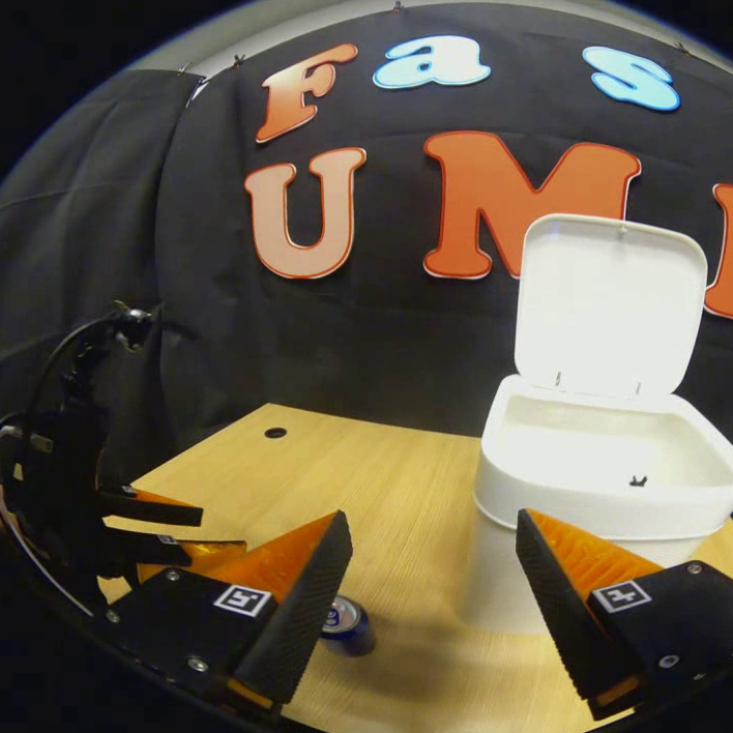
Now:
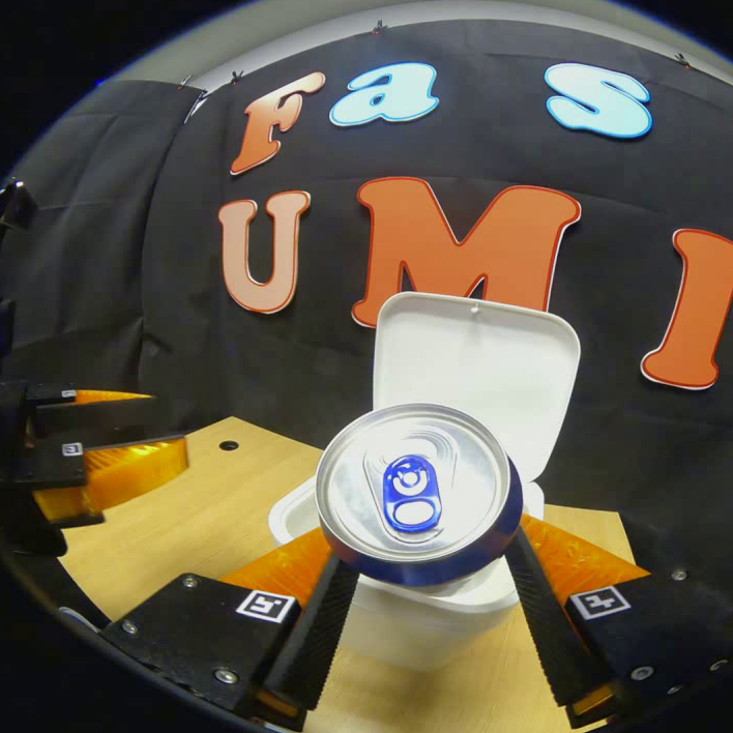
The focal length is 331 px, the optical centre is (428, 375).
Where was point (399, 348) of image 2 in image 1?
[545, 270]
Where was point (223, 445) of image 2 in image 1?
[268, 434]
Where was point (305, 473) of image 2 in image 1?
[368, 451]
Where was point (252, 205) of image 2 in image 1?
[289, 168]
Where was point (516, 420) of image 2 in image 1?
[658, 334]
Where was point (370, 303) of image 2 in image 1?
[445, 252]
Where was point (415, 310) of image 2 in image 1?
[560, 232]
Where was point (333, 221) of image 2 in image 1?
[391, 177]
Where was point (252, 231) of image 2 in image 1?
[291, 194]
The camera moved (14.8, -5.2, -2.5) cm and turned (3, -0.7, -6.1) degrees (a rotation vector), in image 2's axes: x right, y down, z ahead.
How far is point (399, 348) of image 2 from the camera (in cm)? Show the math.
Same point in image 1: (545, 270)
Lens distortion: too large to triangulate
Estimated depth ~ 30.2 cm
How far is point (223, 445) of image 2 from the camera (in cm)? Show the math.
Same point in image 1: (268, 434)
Lens distortion: too large to triangulate
Estimated depth ~ 66.4 cm
